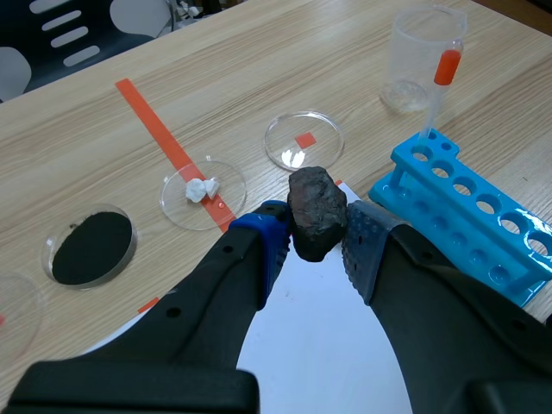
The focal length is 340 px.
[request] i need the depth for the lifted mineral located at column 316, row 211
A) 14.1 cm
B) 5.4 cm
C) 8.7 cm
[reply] A
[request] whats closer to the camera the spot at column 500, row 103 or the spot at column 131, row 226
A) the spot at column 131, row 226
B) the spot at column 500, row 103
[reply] A
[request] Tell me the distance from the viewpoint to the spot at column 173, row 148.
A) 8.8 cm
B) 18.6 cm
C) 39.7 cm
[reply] C
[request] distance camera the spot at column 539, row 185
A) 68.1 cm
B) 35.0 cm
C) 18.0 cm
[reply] B
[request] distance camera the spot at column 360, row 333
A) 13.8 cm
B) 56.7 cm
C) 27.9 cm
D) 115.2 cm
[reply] C
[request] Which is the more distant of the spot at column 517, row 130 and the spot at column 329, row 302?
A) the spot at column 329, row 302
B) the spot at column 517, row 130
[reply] B
